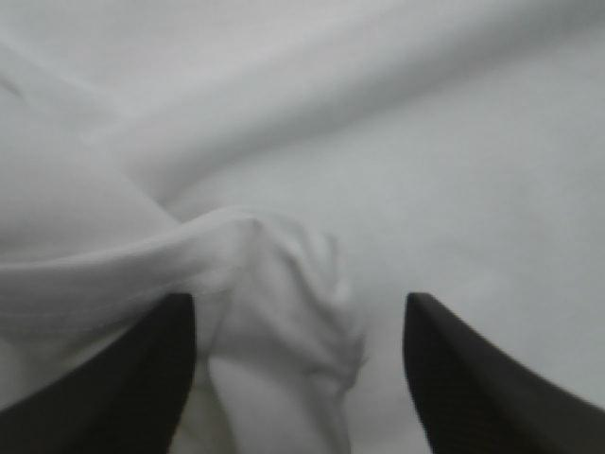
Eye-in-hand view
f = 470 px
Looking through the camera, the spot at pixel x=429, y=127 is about 5.7 inches away.
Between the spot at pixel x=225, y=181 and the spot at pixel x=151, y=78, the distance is 1.4 inches.
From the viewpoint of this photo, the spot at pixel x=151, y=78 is 5.1 inches away.
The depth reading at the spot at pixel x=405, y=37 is 5.5 inches.
